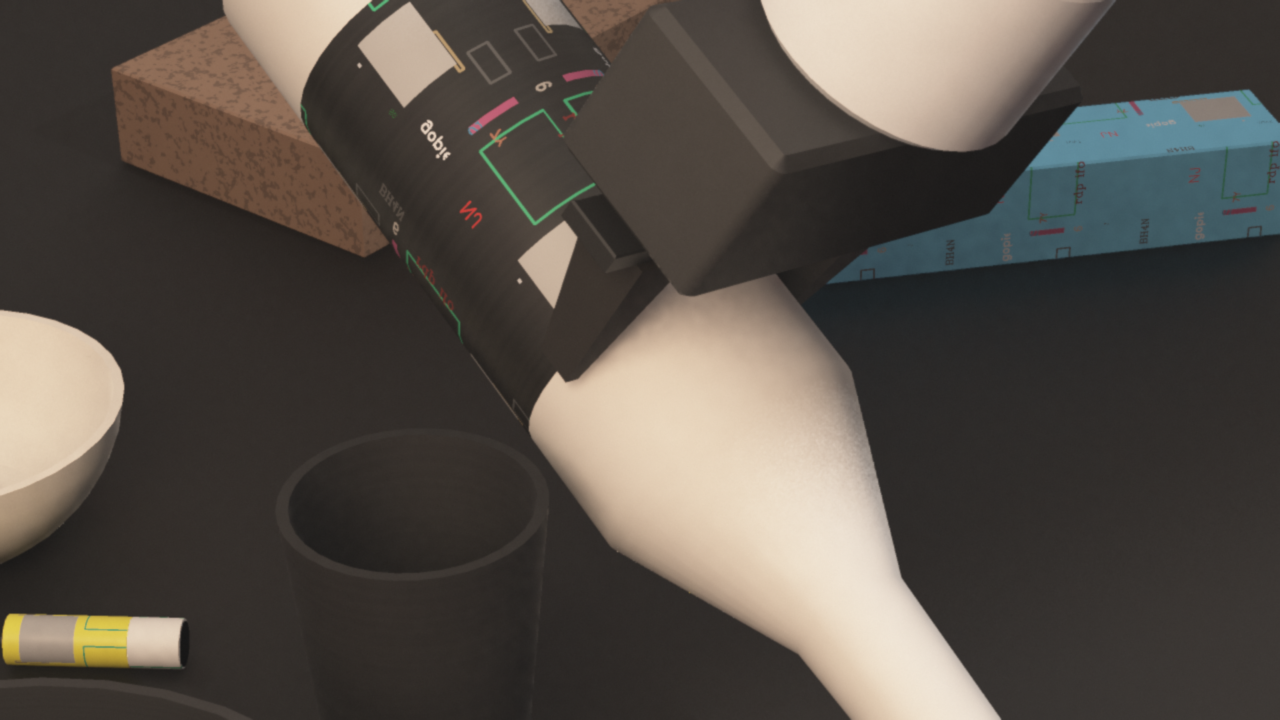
measured depth of the battery located at column 95, row 641: 80.4 cm
distant one of the surface at column 138, row 66, the surface at column 541, row 346: The surface at column 138, row 66
3D dist the battery located at column 95, row 641 to the surface at column 152, row 150: 30.4 cm
measured distance the surface at column 138, row 66 to the surface at column 363, row 102: 33.1 cm
deeper of the surface at column 363, row 102 and the surface at column 152, row 150: The surface at column 152, row 150
